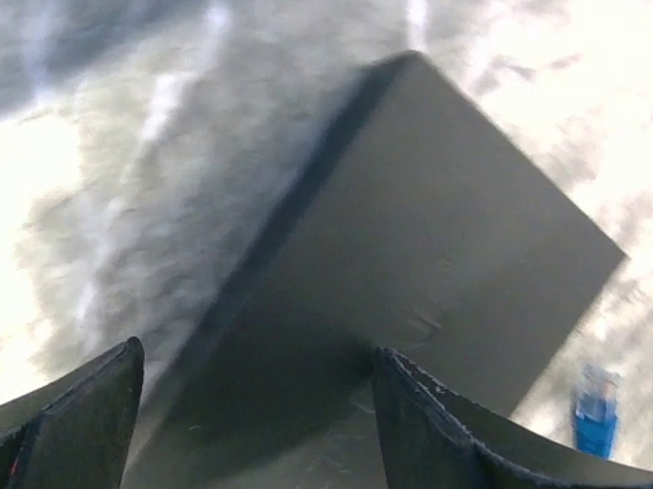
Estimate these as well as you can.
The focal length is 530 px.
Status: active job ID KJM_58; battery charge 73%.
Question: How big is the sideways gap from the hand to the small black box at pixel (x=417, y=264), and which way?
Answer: right: 4.4 centimeters

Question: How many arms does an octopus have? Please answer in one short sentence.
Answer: An octopus has eight arms.

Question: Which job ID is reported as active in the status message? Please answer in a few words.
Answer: KJM_58

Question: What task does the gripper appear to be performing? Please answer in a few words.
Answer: Picking up a black box

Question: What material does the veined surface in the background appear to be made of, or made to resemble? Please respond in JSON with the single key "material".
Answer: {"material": "marble"}

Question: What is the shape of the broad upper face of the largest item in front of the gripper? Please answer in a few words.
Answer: Roughly rectangular

